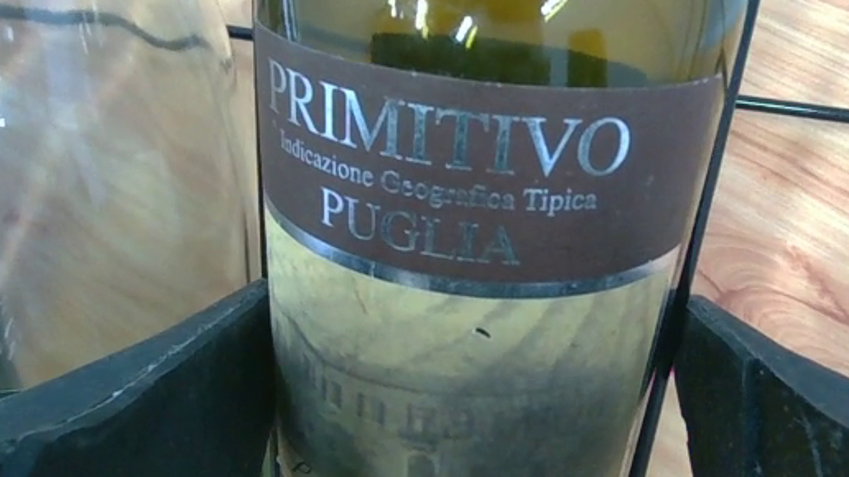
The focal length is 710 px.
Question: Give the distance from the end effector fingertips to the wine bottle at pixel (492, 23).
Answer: 81 millimeters

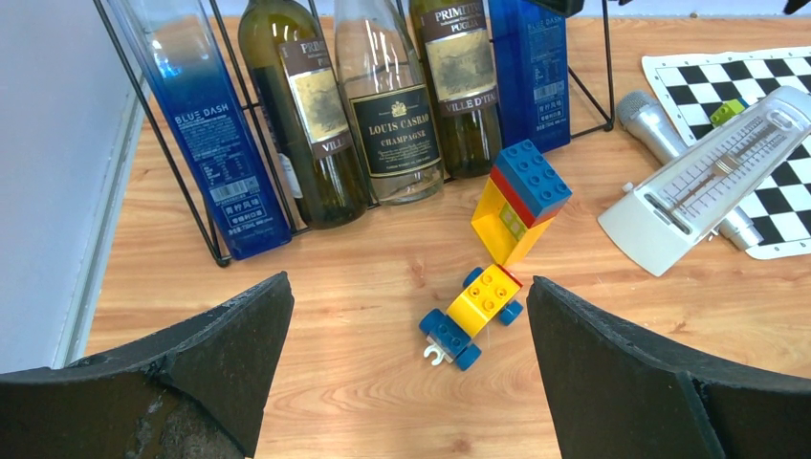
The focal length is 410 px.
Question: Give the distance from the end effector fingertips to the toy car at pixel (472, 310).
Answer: 202 millimeters

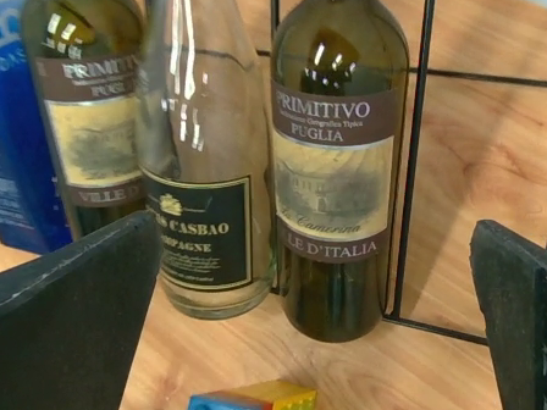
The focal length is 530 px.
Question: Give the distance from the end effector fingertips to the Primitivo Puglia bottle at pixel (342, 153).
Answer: 118 millimeters

